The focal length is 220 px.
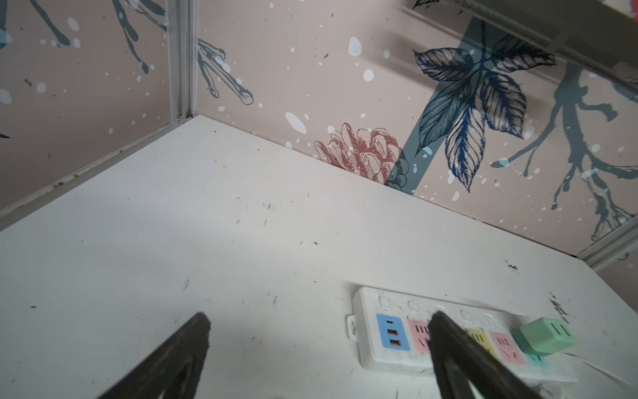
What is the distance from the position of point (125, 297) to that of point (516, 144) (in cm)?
77.9

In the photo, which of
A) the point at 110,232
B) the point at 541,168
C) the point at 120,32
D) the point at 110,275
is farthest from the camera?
the point at 541,168

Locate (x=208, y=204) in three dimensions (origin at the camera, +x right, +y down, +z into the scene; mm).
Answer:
(-166, 14, 339)

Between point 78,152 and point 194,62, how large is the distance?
0.939ft

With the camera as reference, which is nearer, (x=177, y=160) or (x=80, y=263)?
(x=80, y=263)

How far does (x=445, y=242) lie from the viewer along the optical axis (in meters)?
0.476

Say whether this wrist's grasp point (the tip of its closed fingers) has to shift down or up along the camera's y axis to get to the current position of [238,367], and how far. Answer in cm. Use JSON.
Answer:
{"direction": "down", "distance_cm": 10.0}

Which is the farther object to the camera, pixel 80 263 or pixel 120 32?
pixel 120 32

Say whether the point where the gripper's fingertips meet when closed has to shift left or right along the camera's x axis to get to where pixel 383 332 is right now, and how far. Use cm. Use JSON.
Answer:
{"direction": "right", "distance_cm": 7.4}

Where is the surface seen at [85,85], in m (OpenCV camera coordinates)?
(-0.350, -0.153, 0.338)

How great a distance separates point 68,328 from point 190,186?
0.204 metres

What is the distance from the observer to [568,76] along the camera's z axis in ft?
1.529

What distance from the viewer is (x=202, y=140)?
0.457 meters

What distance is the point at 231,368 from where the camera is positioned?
0.206 m

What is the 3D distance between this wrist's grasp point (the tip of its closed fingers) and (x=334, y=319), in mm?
202

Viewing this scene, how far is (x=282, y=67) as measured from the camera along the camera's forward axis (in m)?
0.508

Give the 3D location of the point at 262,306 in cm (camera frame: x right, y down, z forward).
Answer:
(-6.3, 12.0, 25.6)

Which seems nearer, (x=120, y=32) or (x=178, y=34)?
(x=120, y=32)

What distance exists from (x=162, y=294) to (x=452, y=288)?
42.1 cm

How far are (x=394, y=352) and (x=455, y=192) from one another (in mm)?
519

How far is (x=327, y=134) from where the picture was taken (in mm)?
576

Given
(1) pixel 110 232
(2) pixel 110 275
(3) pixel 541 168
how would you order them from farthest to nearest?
(3) pixel 541 168, (1) pixel 110 232, (2) pixel 110 275

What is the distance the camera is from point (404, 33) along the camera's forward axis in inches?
18.03

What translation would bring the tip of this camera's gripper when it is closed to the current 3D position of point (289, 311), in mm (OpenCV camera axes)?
(-32, 77, 168)

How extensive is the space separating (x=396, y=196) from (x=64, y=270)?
561mm

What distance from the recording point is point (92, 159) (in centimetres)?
38.3

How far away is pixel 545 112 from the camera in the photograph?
50.5 centimetres
